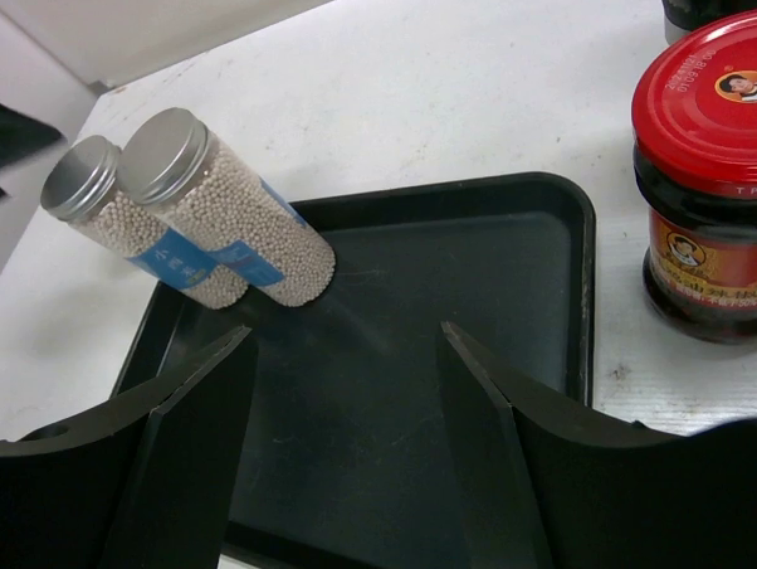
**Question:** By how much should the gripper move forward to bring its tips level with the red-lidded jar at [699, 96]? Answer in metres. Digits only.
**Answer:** 0.052

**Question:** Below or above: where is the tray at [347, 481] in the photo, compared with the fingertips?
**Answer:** below

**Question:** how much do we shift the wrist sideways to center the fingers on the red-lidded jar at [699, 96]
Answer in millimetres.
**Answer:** 107 right

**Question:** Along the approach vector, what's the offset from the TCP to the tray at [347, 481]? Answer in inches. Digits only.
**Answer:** 0.4

